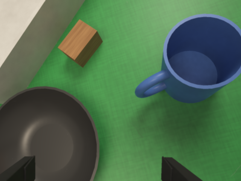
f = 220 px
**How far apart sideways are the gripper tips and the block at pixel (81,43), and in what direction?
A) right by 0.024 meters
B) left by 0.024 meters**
B) left by 0.024 meters

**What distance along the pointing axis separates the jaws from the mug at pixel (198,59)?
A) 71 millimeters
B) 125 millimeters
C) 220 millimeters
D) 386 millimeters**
B) 125 millimeters

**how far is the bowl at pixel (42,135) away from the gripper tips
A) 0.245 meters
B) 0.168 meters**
B) 0.168 meters

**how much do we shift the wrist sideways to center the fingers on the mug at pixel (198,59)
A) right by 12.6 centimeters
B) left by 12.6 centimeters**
A) right by 12.6 centimeters

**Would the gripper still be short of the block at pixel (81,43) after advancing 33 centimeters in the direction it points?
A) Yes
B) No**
B) No

